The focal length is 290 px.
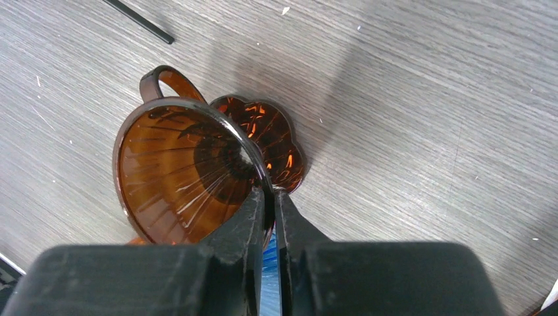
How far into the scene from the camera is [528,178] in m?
0.169

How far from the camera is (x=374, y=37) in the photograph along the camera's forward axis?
17.3cm

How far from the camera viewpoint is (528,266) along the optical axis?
186 mm

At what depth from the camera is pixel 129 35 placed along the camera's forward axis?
0.768 ft

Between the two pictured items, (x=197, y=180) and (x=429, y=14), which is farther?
(x=197, y=180)

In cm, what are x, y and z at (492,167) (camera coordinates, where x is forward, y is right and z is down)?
(17.4, 13.4, 0.4)

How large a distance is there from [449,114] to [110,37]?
0.883ft

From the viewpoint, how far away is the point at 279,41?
19.3 cm

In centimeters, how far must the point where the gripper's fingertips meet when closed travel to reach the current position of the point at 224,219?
7.0

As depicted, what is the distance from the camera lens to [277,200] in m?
0.125

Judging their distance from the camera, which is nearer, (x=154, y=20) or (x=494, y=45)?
(x=494, y=45)

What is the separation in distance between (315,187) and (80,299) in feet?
0.648

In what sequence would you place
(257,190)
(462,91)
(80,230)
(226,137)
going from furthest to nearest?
1. (80,230)
2. (226,137)
3. (462,91)
4. (257,190)

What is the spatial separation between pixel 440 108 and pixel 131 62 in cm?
24.0

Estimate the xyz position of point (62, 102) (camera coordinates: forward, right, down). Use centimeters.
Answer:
(29.0, -22.0, -6.1)

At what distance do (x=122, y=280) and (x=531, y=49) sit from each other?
20.6cm

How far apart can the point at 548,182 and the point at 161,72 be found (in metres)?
0.237

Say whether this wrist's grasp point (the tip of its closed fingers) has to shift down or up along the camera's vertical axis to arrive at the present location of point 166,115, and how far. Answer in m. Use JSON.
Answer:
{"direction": "up", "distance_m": 0.044}

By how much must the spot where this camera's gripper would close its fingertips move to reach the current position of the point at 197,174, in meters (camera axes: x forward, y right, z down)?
(0.053, -0.053, -0.009)

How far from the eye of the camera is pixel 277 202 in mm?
124

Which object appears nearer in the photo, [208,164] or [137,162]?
[137,162]

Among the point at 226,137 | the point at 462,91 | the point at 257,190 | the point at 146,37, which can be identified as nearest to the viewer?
the point at 257,190

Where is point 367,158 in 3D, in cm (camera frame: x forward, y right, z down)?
(19.9, 6.4, -0.2)

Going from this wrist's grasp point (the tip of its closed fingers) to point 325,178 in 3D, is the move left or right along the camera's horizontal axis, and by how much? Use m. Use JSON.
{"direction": "right", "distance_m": 0.041}

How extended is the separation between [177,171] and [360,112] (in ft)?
0.427

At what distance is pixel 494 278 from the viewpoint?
0.643 ft

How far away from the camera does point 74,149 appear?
308 millimetres
